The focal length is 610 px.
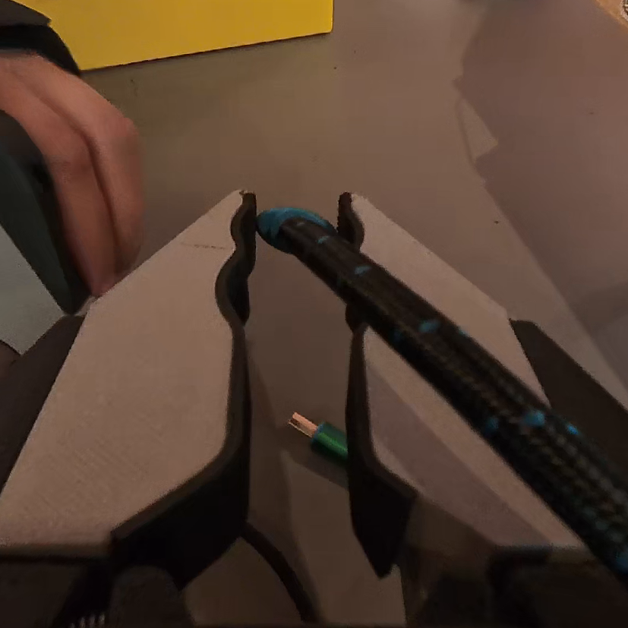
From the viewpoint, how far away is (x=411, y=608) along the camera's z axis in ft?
0.615

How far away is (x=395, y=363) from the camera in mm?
89

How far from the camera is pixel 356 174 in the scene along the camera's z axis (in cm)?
29.4

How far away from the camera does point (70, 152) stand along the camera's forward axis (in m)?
0.180

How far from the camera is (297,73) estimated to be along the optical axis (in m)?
0.340

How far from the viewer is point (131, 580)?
0.203ft

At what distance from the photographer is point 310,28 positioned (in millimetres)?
353

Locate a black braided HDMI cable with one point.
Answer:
[557, 459]

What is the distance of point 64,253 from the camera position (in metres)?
0.165
